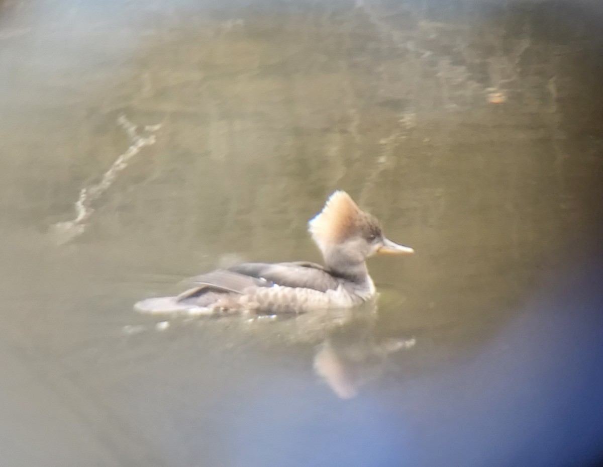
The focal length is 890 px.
From where the picture was taken, the hooded merganser near (293, 277) is about 123 centimeters away.
From the lens, the spot at pixel (499, 116) is about 135 centimeters away.
As the crow flies, the hooded merganser near (293, 277) to the spot at pixel (443, 378) is 24 centimeters.
